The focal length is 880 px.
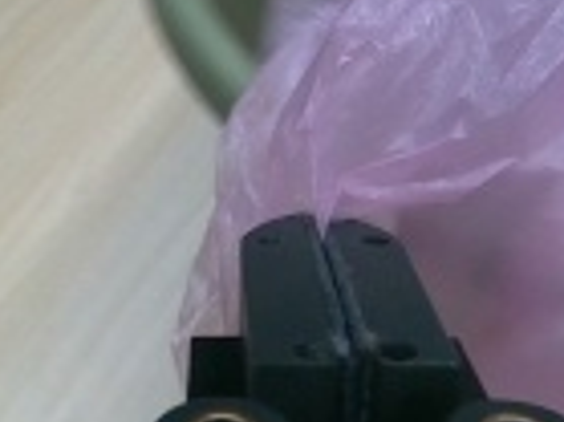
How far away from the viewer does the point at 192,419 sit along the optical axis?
73 millimetres

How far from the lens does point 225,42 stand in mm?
148

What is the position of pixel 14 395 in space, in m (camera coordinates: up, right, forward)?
(-0.070, -0.102, 0.328)

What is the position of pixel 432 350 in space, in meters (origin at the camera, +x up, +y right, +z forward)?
(-0.013, 0.014, 0.083)

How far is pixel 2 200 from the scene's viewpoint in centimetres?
38.3

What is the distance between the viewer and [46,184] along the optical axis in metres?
0.388

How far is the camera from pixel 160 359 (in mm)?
334

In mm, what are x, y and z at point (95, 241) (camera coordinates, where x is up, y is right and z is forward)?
(-13, -79, 368)

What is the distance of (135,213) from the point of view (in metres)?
0.376

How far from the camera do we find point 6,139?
40.4cm

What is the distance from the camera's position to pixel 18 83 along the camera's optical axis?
0.425 metres

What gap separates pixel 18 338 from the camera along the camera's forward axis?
0.343 metres
